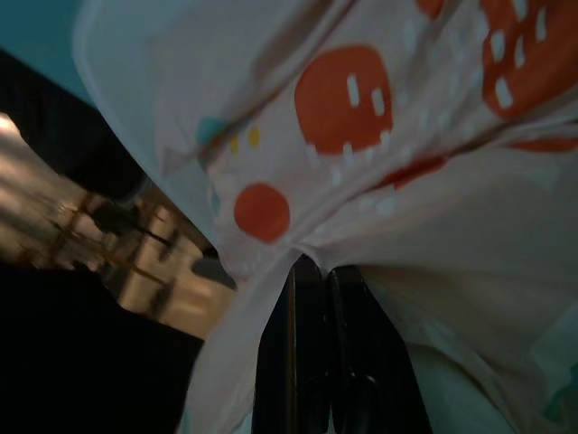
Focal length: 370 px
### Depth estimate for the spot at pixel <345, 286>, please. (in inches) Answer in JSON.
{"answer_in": 3.3}

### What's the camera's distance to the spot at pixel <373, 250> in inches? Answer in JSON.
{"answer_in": 4.1}

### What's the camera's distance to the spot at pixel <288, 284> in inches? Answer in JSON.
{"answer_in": 3.4}

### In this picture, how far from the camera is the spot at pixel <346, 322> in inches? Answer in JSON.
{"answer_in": 2.9}

